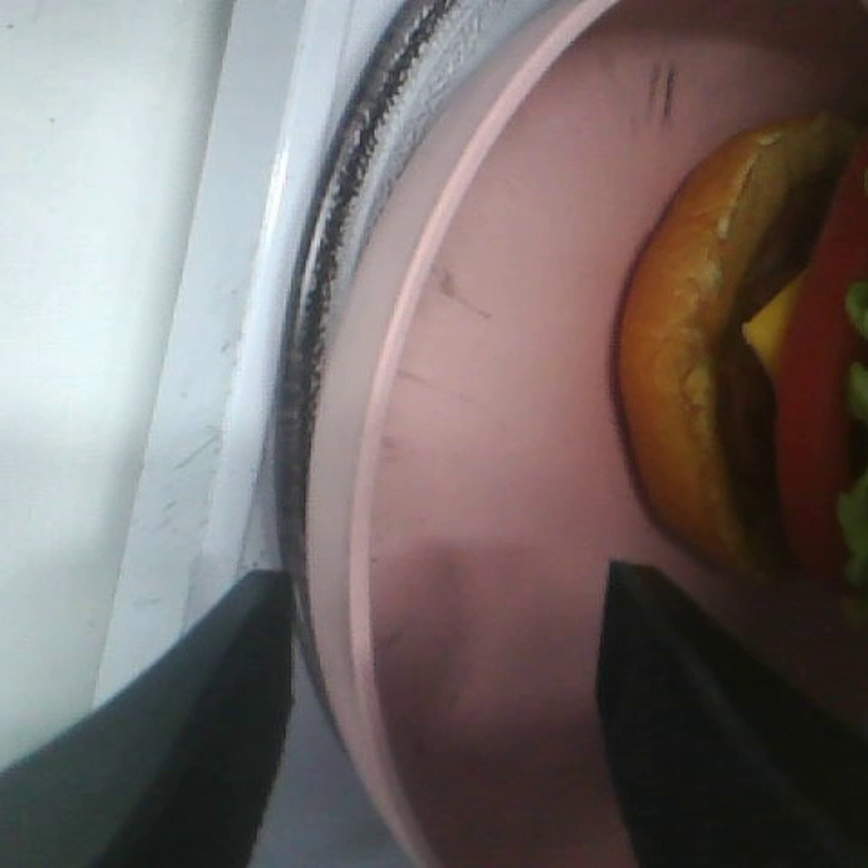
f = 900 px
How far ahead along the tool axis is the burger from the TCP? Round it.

That'd be 5 centimetres.

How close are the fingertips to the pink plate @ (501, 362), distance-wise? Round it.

7 centimetres.

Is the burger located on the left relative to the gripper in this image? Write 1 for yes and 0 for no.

0

